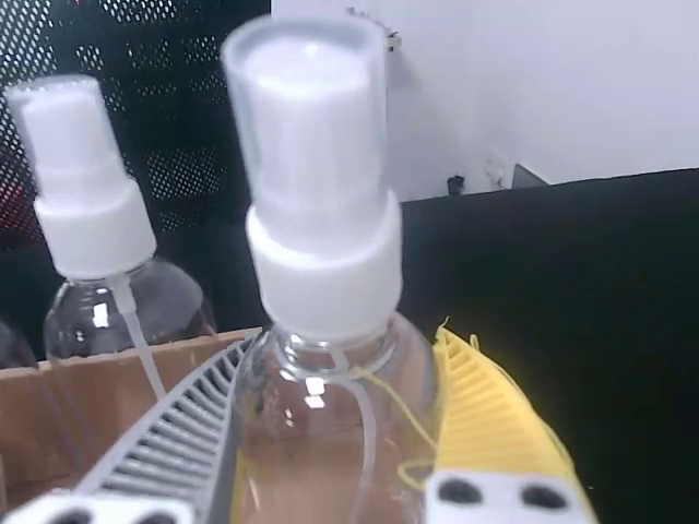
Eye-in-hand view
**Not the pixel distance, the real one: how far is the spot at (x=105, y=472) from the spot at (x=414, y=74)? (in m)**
1.695 m

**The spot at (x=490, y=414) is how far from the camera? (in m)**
0.094 m

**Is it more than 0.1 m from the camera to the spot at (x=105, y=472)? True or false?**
false

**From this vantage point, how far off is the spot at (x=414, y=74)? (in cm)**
162.8 cm

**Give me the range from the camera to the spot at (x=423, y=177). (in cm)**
179.0 cm

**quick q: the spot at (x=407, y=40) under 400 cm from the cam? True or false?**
true

